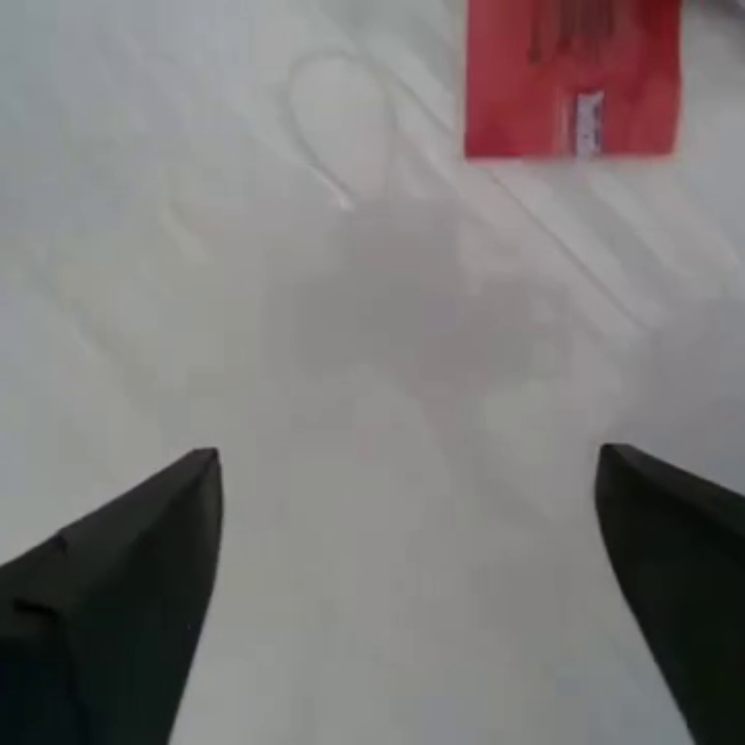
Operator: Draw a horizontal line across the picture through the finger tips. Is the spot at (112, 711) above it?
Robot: no
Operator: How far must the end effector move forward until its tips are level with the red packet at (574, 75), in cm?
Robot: 11.8
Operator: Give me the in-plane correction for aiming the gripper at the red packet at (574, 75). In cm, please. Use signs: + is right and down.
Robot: [5.4, -6.9]
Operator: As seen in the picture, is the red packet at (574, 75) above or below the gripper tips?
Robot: above
